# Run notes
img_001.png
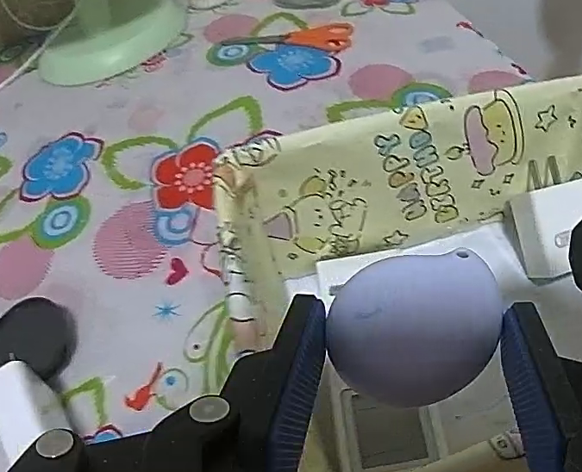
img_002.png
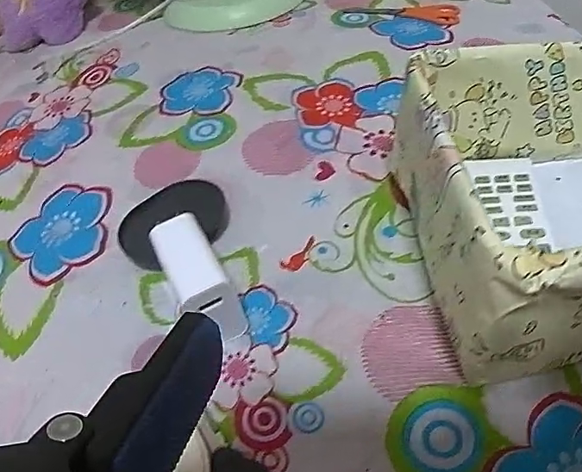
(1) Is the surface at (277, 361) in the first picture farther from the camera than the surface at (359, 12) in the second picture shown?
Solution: nope
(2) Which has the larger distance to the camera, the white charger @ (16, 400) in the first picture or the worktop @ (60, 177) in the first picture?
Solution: worktop
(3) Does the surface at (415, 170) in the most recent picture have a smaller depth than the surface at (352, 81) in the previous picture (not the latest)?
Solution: yep
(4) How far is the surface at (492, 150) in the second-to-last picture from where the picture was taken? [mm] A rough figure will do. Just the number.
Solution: 242
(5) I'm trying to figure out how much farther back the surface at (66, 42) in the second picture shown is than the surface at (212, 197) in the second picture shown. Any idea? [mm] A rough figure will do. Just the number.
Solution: 250
